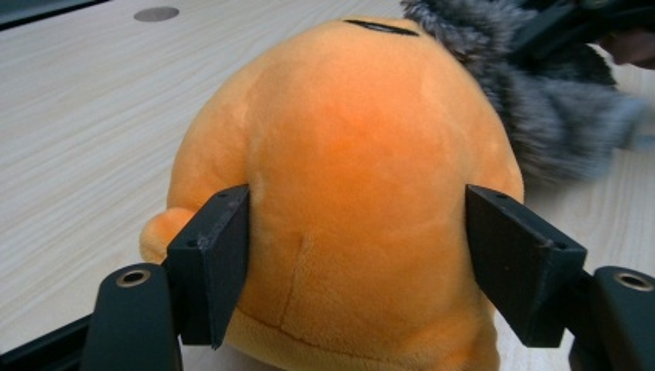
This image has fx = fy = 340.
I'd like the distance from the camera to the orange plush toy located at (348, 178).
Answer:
Around 7.8 cm.
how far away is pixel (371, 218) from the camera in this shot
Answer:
Around 7.7 cm.
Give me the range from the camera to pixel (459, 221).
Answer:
Around 8.6 cm.
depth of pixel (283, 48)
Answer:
Around 9.7 cm.
